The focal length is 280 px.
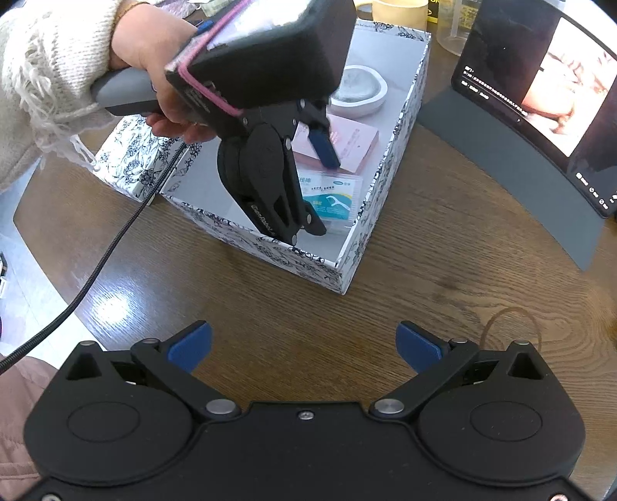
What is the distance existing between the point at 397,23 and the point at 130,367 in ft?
1.602

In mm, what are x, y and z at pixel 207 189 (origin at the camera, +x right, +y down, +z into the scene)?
(-96, -63, 273)

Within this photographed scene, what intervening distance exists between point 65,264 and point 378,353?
47.6 centimetres

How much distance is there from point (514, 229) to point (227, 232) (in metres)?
0.278

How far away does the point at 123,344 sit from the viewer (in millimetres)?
286

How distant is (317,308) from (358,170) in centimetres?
14.4

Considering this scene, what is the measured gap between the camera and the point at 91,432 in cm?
3.7

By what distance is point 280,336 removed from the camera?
0.838ft

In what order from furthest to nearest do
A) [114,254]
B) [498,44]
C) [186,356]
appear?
[114,254]
[498,44]
[186,356]

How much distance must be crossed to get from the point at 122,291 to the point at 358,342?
285 mm

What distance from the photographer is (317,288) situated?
0.857ft

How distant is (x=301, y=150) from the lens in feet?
0.953

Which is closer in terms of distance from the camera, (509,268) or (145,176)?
(509,268)

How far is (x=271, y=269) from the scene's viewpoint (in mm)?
278

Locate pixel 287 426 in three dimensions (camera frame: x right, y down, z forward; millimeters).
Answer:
(-3, 35, 50)

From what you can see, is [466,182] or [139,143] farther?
[139,143]

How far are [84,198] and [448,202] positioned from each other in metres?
0.539

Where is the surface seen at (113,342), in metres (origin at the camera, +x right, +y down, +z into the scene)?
(-0.238, 0.114, 0.290)

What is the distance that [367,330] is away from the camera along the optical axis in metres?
0.242

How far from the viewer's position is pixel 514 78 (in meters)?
0.219

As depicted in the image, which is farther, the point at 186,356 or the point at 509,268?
the point at 509,268

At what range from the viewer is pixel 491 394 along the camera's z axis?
2.02 inches

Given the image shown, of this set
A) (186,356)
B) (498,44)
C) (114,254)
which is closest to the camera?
(186,356)
